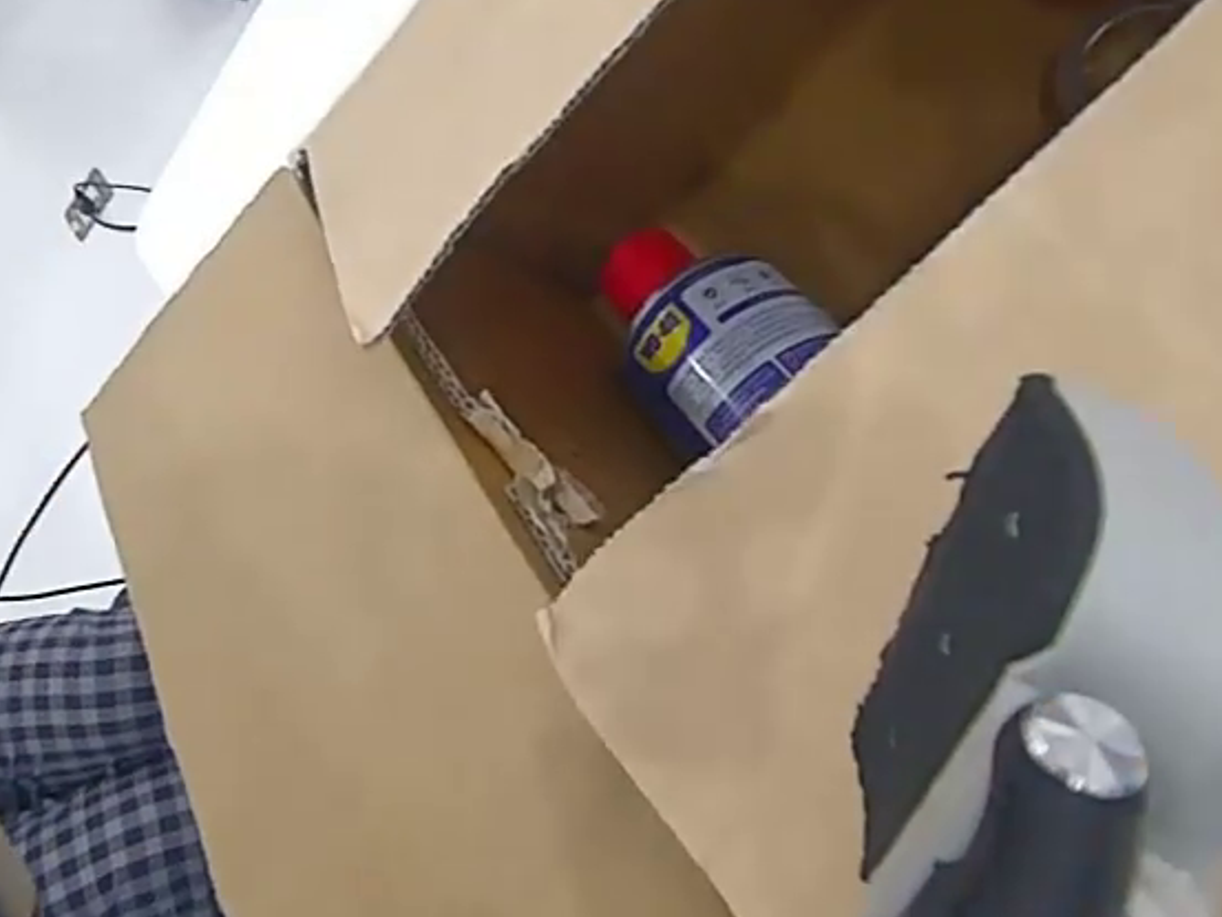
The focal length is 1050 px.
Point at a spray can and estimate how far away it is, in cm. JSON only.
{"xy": [725, 330], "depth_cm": 31.3}
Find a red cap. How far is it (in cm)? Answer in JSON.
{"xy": [646, 257], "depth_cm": 35.4}
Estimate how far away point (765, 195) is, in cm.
39.5
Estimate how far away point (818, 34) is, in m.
0.391
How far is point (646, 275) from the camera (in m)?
0.348
